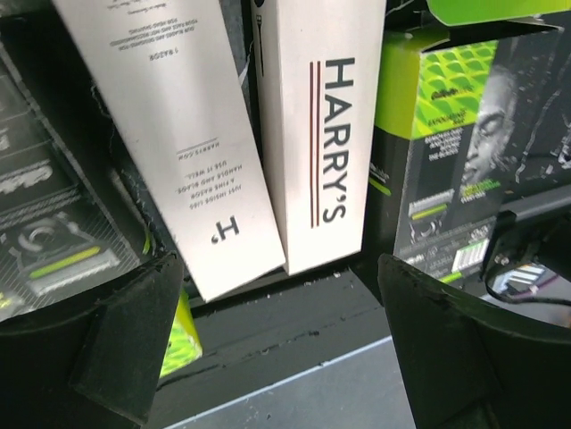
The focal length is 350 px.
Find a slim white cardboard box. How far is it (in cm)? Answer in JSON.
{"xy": [157, 55], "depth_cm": 13.6}
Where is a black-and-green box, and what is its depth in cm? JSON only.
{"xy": [460, 88], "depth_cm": 18.2}
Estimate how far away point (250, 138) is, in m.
0.170
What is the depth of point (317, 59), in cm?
16.5
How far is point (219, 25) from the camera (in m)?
0.140
